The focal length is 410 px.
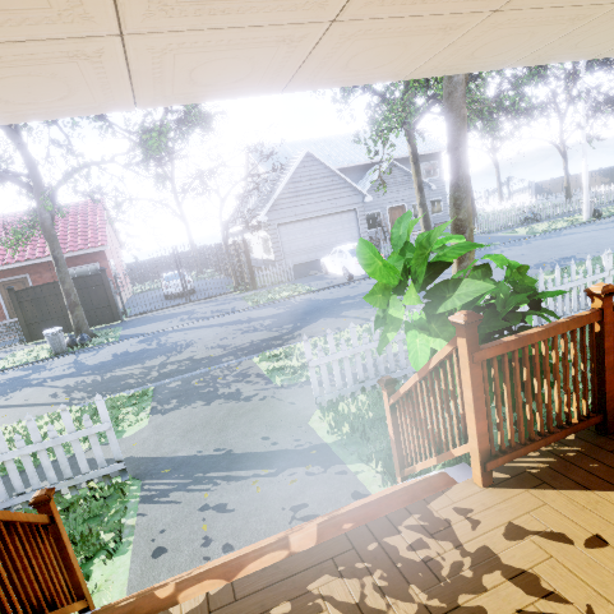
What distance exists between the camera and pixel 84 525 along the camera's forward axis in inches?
170

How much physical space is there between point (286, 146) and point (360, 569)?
3589 cm

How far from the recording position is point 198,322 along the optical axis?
1619cm

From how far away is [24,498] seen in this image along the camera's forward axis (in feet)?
16.0

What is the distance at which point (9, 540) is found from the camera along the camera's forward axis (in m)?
2.29

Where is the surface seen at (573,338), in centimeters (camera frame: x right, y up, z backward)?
(177, -22, -274)

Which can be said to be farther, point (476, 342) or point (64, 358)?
point (64, 358)

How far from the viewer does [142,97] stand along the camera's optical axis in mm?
2532

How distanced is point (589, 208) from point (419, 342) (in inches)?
986

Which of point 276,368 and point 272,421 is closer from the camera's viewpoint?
point 272,421

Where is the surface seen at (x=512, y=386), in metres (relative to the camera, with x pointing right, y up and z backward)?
(1.83, -0.71, -3.64)

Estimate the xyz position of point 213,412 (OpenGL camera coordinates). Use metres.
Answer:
(-1.59, -1.81, -6.84)

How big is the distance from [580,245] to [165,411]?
16324 millimetres

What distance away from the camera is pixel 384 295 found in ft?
11.8

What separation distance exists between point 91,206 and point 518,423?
2938cm

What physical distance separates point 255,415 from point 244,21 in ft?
18.0

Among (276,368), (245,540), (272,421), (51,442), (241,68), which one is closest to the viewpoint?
(241,68)

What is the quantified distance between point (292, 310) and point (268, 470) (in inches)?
394

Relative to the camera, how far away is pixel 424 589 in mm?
2015

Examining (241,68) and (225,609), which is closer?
(225,609)

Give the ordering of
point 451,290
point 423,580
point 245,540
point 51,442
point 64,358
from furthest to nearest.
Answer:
point 64,358
point 51,442
point 245,540
point 451,290
point 423,580

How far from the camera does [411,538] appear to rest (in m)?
2.35

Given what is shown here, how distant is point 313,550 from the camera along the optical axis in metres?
2.39
